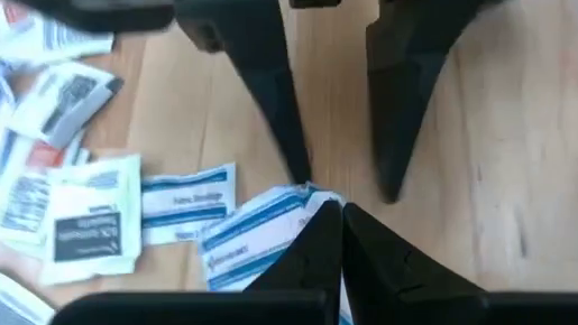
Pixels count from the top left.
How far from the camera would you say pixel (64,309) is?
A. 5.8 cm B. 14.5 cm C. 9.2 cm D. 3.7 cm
D. 3.7 cm
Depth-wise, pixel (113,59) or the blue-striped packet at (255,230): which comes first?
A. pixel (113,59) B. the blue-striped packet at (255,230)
B. the blue-striped packet at (255,230)
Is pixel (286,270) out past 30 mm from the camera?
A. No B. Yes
B. Yes
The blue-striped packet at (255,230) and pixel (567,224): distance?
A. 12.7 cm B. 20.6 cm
A. 12.7 cm
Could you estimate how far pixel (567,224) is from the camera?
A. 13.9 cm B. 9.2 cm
A. 13.9 cm
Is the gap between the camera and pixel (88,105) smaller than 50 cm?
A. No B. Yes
B. Yes
